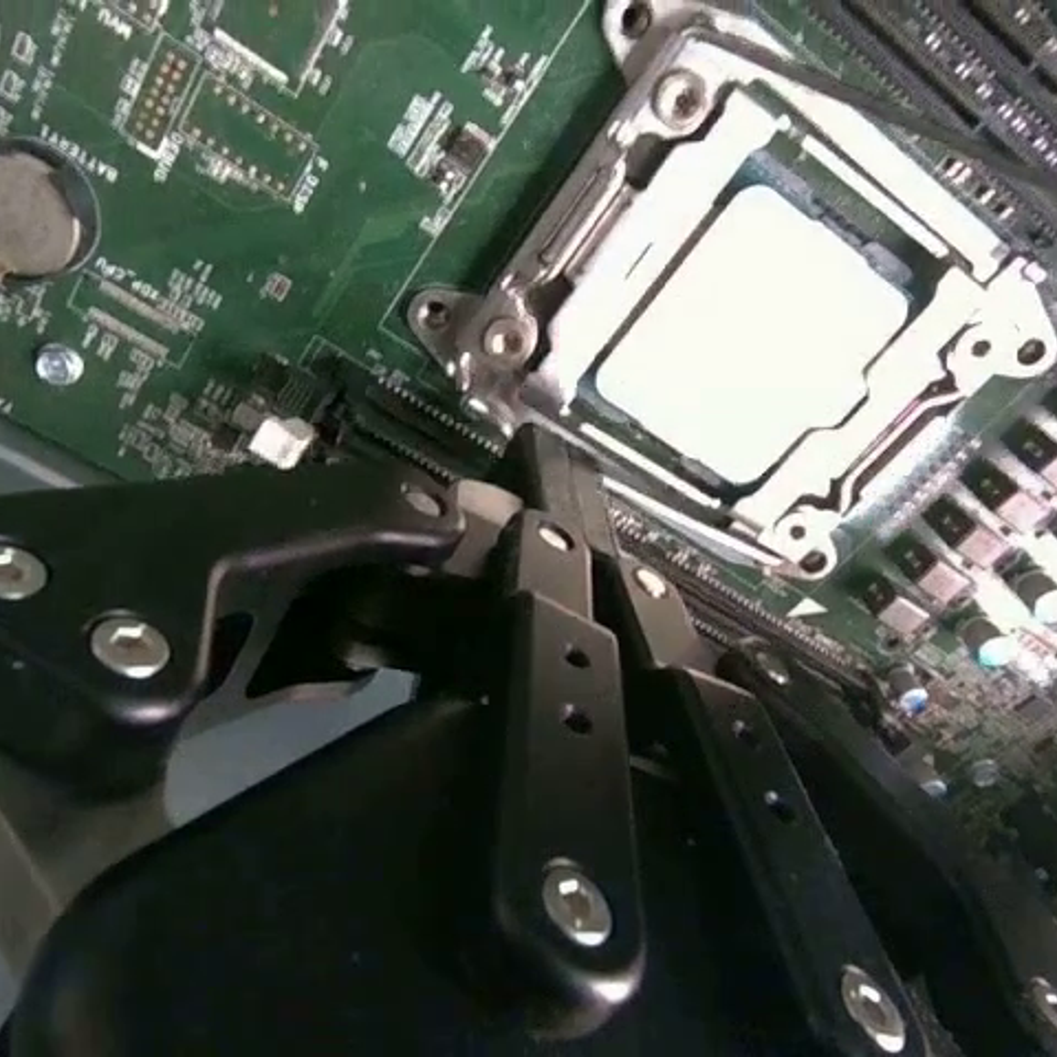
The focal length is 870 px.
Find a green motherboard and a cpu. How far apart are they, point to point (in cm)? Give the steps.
Green motherboard: at (117, 333), depth ~ 15.8 cm
Cpu: at (754, 333), depth ~ 15.1 cm
Difference across the image ~ 11.4 cm
Depth difference = 15.8 - 15.1 = 0.7 cm
Total distance = sqrt(difference across the image**2 + depth difference**2) = sqrt(11.4**2 + 0.7**2) = 11.4 cm
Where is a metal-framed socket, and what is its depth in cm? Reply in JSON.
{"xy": [511, 333], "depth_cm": 15.2}
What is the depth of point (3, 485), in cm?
15.8
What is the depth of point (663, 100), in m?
0.13
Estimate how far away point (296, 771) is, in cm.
7.3
